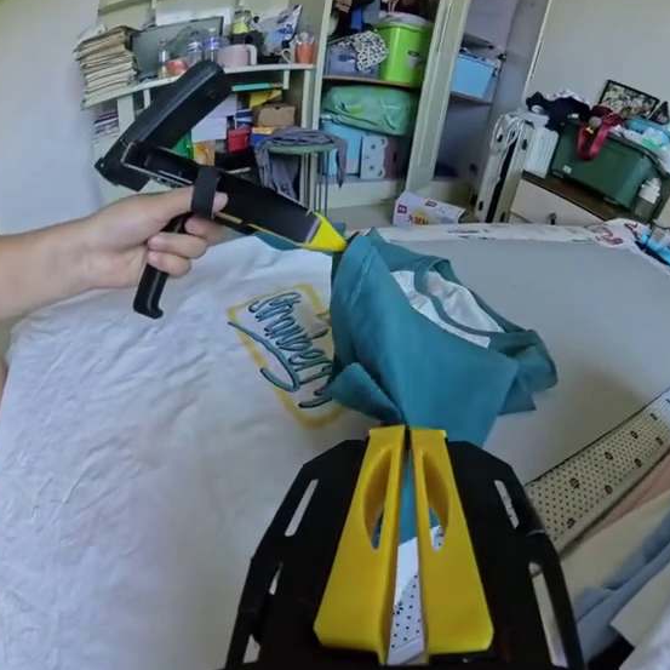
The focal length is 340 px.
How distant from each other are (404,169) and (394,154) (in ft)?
0.522

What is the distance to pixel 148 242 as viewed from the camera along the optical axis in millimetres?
276

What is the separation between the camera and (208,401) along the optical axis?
36.8 centimetres

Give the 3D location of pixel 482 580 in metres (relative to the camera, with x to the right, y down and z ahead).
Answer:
(0.029, 0.049, 0.052)

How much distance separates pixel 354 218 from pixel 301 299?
227.2cm

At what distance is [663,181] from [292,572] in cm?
257.8

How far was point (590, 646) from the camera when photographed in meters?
0.108

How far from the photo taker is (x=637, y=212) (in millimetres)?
1547

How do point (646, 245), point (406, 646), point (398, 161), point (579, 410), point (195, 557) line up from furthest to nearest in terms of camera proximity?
point (398, 161)
point (646, 245)
point (579, 410)
point (195, 557)
point (406, 646)

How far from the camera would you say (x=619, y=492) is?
0.273 metres

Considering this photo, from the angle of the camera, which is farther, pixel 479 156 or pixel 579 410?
pixel 479 156

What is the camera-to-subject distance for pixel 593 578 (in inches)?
6.36

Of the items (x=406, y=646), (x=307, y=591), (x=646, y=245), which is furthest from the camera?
(x=646, y=245)

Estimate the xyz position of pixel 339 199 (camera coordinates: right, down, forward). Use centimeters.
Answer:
(0.4, -110.0, 278.5)

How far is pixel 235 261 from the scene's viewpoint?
2.040 feet

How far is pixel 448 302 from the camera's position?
1.738 ft

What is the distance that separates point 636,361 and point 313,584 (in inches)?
27.33

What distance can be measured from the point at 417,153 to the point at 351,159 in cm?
52.2

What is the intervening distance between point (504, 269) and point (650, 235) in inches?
53.29

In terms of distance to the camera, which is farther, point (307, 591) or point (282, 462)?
point (282, 462)

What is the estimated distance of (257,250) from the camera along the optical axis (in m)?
0.652

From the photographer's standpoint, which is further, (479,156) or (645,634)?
(479,156)

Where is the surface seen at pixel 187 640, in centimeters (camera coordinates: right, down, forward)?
(-13.2, 21.5, 18.4)
